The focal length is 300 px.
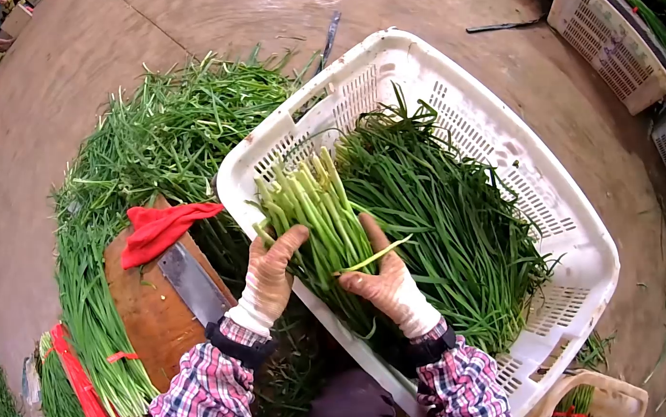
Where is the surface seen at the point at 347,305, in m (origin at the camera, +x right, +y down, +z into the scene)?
(0.021, 0.126, 0.373)

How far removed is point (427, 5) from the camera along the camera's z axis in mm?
951

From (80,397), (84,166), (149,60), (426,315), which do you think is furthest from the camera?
(149,60)

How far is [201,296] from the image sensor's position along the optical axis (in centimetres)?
47.3

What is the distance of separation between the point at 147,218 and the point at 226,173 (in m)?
0.207

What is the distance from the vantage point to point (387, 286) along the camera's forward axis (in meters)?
0.349

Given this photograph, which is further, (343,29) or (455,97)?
(343,29)

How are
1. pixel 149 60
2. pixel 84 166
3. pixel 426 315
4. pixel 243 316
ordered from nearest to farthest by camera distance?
pixel 243 316, pixel 426 315, pixel 84 166, pixel 149 60

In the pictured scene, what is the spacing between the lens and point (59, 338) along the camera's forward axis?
1.500ft

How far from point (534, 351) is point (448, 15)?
1.128 m

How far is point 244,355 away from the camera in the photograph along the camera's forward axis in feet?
0.950

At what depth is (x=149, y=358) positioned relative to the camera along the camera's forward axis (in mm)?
459

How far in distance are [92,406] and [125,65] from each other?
4.678 feet

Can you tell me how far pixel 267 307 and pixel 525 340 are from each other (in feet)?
1.763

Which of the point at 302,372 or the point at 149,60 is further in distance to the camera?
the point at 149,60

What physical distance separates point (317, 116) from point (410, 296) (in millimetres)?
370

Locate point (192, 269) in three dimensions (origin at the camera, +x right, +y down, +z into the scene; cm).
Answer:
(-25.3, 11.1, 48.7)

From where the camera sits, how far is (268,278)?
300 millimetres

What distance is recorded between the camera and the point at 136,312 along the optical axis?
484mm

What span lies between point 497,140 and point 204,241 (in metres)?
0.658

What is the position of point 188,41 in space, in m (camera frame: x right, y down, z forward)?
(-0.603, -0.740, 1.027)

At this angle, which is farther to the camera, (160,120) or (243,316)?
(160,120)

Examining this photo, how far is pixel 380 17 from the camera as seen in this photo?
0.947m
